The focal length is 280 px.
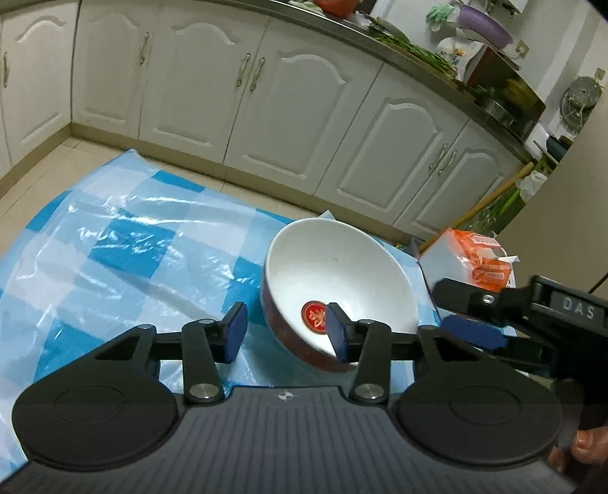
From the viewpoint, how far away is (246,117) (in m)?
0.787

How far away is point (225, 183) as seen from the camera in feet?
3.141

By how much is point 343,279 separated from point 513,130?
1.137 meters

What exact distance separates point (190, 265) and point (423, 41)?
1.351 meters

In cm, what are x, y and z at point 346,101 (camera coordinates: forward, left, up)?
(75.0, -16.7, 41.3)

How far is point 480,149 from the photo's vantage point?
82.0 centimetres

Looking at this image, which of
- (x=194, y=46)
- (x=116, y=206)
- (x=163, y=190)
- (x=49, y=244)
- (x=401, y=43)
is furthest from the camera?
(x=401, y=43)

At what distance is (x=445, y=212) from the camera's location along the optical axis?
1.032 metres

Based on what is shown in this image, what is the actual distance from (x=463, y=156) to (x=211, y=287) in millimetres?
1013

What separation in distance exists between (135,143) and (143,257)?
87.1 cm

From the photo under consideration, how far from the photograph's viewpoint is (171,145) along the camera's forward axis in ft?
2.781

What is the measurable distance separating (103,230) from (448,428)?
0.206m

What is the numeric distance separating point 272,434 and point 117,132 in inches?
41.01

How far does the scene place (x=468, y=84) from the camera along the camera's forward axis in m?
0.756

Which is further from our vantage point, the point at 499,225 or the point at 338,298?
the point at 499,225

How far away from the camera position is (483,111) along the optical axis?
716 mm

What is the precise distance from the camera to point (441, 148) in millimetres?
836

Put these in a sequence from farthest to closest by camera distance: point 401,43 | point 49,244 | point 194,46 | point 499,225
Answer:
point 499,225 > point 401,43 > point 194,46 > point 49,244

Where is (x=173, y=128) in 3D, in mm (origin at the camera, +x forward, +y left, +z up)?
(803, 367, 362)

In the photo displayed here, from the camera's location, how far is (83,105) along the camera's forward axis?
713 mm

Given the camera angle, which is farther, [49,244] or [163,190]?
[163,190]

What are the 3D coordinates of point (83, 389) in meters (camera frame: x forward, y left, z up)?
(0.051, 0.052, -0.037)

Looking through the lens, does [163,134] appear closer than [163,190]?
No
